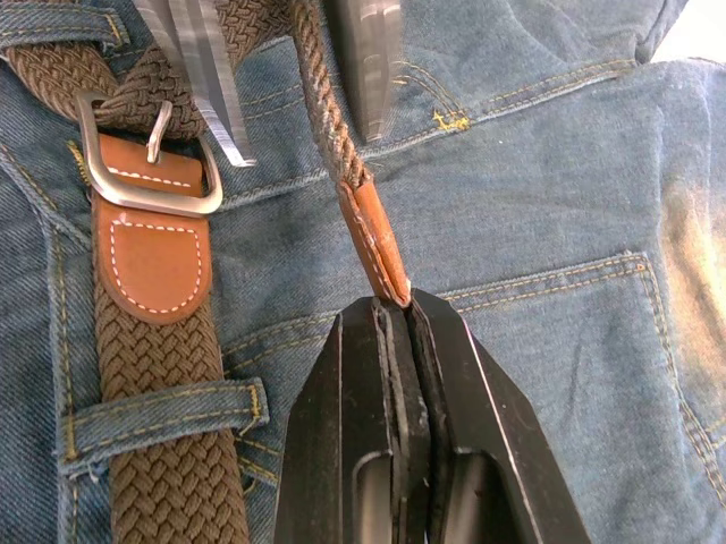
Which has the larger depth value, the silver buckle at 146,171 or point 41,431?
Between the silver buckle at 146,171 and point 41,431, the one lying at greater depth is the silver buckle at 146,171.
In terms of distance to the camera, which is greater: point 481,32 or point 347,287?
Depth comparison of point 481,32 and point 347,287: the farther is point 481,32.
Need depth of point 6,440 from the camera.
Looking through the camera, point 6,440 is about 11.7 cm away.
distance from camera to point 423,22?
Point 423,22 lies at roughly 22.0 cm from the camera.
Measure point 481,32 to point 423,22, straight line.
The distance separating point 481,32 and point 423,22 is roughly 3.0 cm.
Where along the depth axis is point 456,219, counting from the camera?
From the lens, point 456,219 is about 19.7 cm away.
